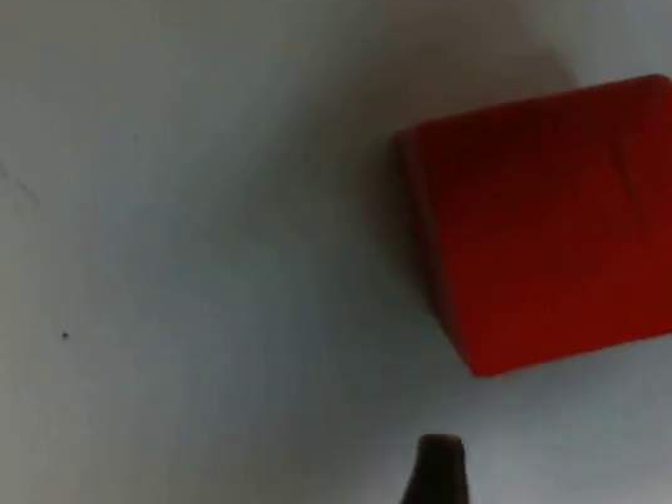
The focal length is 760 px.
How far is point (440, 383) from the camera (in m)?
0.196
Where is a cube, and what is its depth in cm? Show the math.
Pixel: (558, 218)
Opposite edges: (532, 100), (589, 352)
Size in the image = √((589 - 532)² + (352 - 100)²) = 258 px
Physical size ≈ 4.8 cm
Depth = focal length × physical size / size in the image = 760 × 4.8 / 258 = 14.1 cm
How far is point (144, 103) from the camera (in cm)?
18.2
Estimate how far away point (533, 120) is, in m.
0.139
